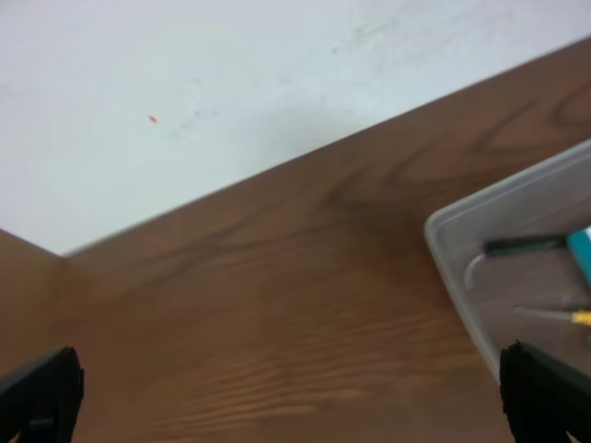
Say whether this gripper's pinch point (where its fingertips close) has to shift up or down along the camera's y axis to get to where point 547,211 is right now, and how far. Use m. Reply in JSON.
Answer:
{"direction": "up", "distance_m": 0.045}

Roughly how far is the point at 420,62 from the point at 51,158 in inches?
19.75

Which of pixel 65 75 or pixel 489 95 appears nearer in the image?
pixel 65 75

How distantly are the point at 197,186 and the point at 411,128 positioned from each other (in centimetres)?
33.4

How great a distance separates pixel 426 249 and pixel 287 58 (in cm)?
27.4

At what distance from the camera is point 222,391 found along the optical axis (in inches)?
19.13

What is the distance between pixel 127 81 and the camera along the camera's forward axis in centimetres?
46.2

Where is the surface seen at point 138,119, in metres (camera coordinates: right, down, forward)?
(-0.197, -0.128, 0.507)

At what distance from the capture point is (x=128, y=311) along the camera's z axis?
613mm

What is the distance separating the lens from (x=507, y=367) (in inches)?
3.03

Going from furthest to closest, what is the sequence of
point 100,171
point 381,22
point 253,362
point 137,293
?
point 137,293 > point 100,171 > point 253,362 > point 381,22

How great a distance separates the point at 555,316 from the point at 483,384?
0.36 m

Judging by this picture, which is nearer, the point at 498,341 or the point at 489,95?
the point at 498,341

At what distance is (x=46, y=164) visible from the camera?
55.1cm

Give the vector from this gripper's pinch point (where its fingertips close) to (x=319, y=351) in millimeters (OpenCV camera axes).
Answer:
(26, 116, 364)

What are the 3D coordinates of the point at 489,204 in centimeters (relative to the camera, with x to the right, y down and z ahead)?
(18.6, -1.6, 37.7)

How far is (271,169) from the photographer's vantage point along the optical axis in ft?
2.06

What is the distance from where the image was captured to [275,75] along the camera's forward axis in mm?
478

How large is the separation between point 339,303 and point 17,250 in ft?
1.81

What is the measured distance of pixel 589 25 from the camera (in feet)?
1.62

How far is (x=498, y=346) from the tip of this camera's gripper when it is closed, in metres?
0.36

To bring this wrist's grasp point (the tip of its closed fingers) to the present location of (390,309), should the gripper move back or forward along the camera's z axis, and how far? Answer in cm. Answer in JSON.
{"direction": "forward", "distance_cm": 35.1}

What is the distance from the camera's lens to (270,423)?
0.44 meters

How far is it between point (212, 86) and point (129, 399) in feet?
1.38

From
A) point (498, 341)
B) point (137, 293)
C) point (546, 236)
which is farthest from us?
point (137, 293)

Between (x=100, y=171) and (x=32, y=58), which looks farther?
(x=100, y=171)

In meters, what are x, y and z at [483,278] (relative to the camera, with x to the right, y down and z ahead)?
(0.201, 0.061, 0.420)
